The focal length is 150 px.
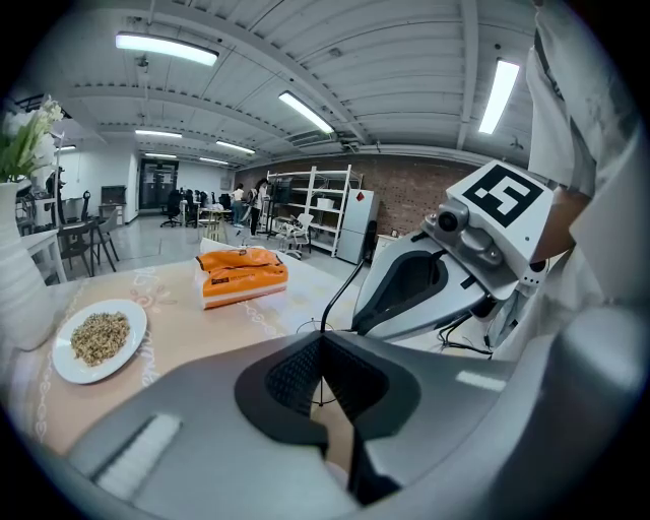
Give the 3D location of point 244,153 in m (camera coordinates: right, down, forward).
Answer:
(-2.589, -3.585, 4.416)

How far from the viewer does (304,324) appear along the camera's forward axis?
225mm

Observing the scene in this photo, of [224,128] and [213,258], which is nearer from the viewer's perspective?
[213,258]

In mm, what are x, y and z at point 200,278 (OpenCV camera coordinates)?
(-183, 35, 201)

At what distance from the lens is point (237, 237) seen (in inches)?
138.35

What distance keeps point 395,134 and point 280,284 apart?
12.656 ft

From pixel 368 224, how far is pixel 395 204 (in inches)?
32.11

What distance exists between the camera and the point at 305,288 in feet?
1.086

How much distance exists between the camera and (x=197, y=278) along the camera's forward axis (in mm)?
202

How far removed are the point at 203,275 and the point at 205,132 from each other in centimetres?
543.0

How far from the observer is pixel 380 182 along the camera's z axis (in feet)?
10.315

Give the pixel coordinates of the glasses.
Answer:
(340, 295)

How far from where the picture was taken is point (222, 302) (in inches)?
8.50

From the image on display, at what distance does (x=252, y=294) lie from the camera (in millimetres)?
252

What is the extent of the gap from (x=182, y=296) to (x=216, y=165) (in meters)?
6.613

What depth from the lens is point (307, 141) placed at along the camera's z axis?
338.0cm

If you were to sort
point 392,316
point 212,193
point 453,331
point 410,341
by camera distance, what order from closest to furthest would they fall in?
1. point 392,316
2. point 410,341
3. point 453,331
4. point 212,193

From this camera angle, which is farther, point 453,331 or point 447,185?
point 447,185
